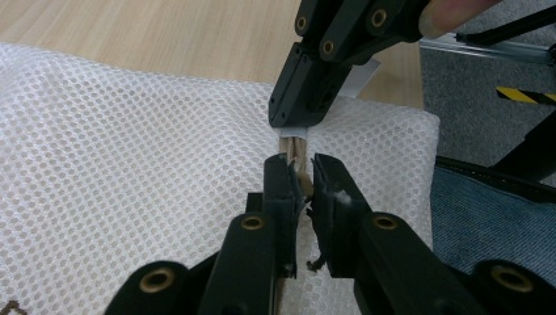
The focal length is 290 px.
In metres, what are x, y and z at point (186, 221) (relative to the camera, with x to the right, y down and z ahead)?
(-0.041, 0.028, 0.127)

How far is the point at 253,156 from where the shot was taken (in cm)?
13.8

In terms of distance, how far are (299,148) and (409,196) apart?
0.05m

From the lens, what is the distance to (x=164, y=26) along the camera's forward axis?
0.588 feet

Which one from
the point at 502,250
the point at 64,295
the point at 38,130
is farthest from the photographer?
the point at 502,250

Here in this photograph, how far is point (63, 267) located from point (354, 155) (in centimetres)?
13.6

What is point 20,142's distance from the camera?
0.13 m

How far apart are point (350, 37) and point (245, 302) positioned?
89 mm

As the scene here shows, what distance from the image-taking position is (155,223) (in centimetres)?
12.7

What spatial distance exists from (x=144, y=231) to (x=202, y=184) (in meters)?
0.03

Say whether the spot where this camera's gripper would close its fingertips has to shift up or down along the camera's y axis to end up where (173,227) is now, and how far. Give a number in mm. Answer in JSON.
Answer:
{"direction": "down", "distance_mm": 24}

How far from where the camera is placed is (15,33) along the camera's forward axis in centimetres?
17.1

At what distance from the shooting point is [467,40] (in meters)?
1.10

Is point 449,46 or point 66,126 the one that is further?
point 449,46

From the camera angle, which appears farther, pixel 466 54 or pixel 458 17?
pixel 466 54

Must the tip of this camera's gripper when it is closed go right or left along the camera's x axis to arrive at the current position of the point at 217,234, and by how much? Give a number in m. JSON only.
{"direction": "left", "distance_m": 0.036}

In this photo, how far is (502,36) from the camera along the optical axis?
106.0 centimetres

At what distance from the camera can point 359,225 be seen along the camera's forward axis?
0.226 feet

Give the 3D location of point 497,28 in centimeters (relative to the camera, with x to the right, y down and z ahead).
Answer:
(83.1, -49.0, 106.9)

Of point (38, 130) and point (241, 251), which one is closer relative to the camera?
point (241, 251)

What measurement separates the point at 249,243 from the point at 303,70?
7.8 centimetres

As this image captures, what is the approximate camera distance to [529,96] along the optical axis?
101.4 cm

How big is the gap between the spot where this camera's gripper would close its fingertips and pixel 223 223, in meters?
0.04

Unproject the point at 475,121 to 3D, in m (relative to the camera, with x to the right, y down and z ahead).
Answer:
(0.667, -0.123, 0.956)

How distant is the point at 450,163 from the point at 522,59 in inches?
44.63

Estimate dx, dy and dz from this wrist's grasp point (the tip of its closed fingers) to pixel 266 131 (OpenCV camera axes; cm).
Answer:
(-1.5, -2.0, 3.0)

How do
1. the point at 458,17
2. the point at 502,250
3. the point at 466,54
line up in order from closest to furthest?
the point at 458,17 → the point at 502,250 → the point at 466,54
